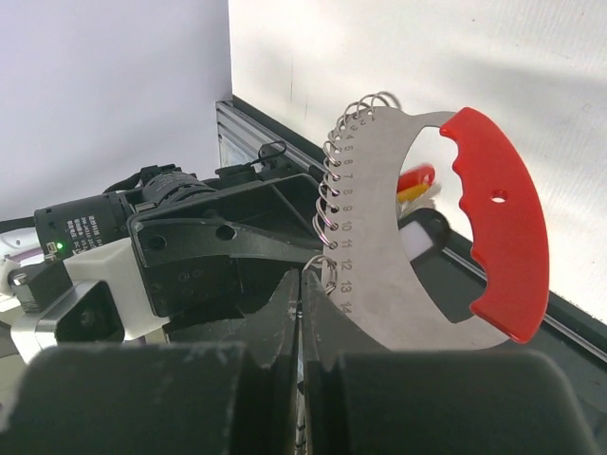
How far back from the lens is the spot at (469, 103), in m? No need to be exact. roughly 0.33 m
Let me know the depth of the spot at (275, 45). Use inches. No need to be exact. roughly 22 in
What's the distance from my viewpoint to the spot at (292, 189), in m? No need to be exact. roughly 0.21 m
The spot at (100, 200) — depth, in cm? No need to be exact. roughly 26 cm
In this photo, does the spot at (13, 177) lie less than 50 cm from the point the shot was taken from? no
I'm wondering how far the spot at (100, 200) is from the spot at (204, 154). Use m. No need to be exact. roughly 0.62 m
